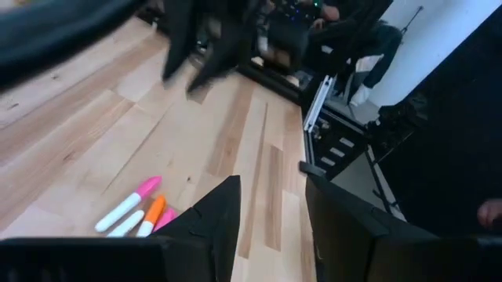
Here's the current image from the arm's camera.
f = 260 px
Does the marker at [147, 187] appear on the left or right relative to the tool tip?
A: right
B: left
B
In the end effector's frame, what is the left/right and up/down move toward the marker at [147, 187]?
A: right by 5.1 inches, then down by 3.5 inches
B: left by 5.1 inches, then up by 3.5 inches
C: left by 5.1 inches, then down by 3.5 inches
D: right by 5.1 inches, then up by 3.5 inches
C
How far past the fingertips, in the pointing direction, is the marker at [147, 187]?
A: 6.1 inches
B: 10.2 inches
A
